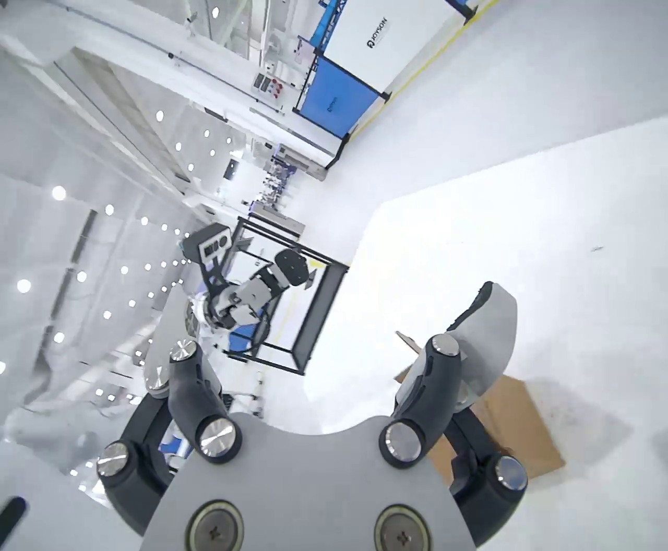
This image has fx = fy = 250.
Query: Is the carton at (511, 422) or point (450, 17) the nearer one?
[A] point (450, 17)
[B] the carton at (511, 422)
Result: [B]
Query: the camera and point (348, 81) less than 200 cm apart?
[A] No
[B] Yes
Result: [A]
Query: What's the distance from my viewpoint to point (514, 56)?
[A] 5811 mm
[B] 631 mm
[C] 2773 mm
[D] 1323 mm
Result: [D]
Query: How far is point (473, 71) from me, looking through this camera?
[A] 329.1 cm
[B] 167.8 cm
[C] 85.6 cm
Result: [B]
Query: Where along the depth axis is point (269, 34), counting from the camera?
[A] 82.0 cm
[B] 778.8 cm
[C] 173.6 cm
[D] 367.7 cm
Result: [D]
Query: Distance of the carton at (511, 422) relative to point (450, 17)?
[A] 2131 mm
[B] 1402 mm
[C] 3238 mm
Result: [C]
